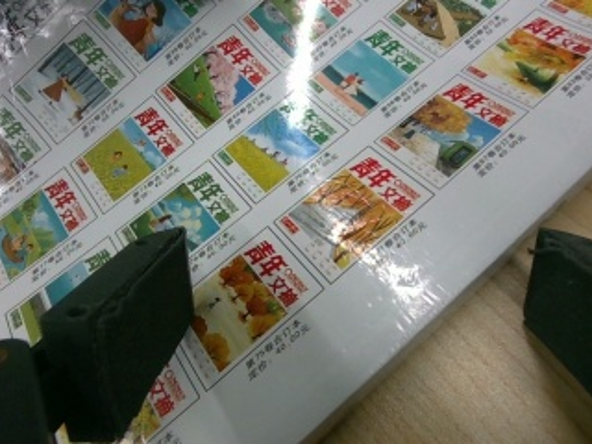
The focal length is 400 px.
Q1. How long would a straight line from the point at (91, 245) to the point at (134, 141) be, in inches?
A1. 1.7 in

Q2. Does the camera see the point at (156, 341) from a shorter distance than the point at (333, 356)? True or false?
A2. true

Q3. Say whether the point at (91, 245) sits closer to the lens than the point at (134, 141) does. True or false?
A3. true

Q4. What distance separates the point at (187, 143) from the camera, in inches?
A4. 5.4 in

